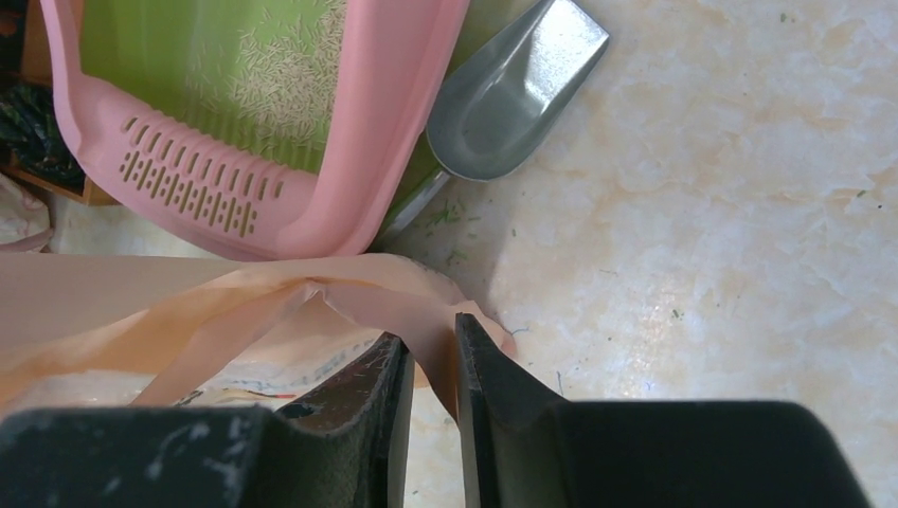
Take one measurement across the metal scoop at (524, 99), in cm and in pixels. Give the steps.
Physical span: about 7.7 cm
Opposite edges: (475, 53), (552, 125)
Apparent span = sqrt((552 - 475)^2 + (125 - 53)^2) = 105 px
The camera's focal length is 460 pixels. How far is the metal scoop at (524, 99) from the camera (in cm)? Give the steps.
Depth = focal length * physical span / apparent span = 460 * 7.7 / 105 = 33.7 cm
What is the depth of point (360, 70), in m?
0.240
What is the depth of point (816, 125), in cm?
30.1
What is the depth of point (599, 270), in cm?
34.9
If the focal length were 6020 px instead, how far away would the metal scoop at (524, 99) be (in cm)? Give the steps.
Depth = focal length * physical span / apparent span = 6020 * 7.7 / 105 = 441.5 cm
